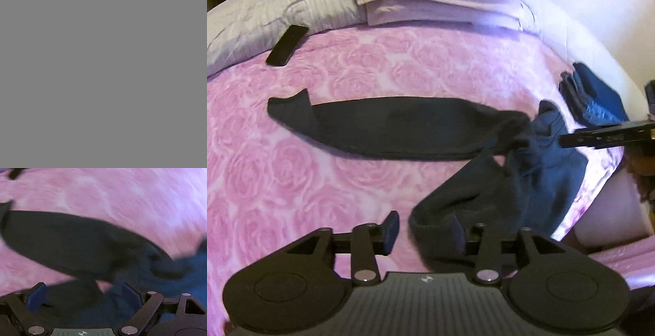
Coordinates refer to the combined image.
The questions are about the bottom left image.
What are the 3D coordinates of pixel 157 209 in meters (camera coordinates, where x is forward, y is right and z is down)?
(0.414, 0.152, -0.114)

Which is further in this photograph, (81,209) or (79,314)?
(81,209)

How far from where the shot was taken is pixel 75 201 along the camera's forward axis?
0.439 m

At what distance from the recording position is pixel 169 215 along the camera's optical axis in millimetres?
403

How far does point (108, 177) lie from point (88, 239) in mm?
238

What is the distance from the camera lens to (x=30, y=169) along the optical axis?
0.527m

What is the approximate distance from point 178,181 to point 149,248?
29.2 centimetres

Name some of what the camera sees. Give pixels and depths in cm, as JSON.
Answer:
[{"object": "trousers", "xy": [74, 244], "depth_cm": 37.7}]

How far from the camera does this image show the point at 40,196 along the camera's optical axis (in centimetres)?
45.8

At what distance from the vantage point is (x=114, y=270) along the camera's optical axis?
1.106 feet

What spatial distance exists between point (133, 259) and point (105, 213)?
148mm

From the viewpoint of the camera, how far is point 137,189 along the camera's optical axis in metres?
0.450

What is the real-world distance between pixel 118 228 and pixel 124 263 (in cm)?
8.9

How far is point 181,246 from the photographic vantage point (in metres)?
0.354

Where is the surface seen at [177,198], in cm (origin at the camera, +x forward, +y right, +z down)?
(42.8, 22.9, -15.7)

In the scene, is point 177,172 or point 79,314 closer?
point 79,314

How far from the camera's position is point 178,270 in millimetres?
314
